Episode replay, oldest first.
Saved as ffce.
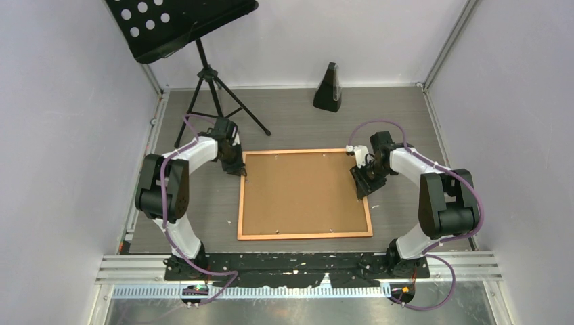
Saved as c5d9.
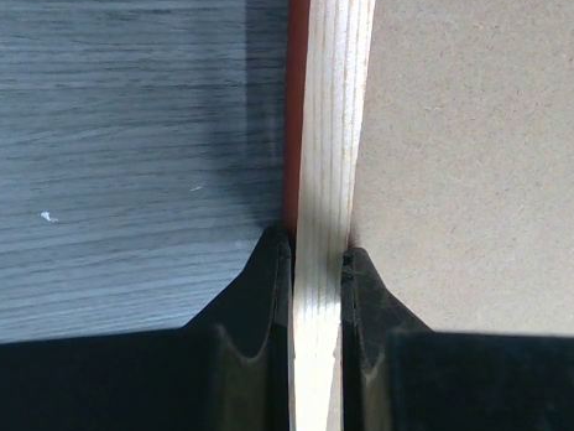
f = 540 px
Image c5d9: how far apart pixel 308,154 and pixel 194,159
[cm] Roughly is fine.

3 centimetres

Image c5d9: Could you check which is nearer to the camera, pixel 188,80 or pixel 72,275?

Pixel 188,80

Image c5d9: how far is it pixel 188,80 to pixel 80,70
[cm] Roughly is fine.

2 centimetres

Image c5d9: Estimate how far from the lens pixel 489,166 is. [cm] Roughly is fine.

15 centimetres

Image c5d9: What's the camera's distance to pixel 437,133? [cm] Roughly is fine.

14 centimetres

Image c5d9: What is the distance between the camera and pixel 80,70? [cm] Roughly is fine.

12 centimetres

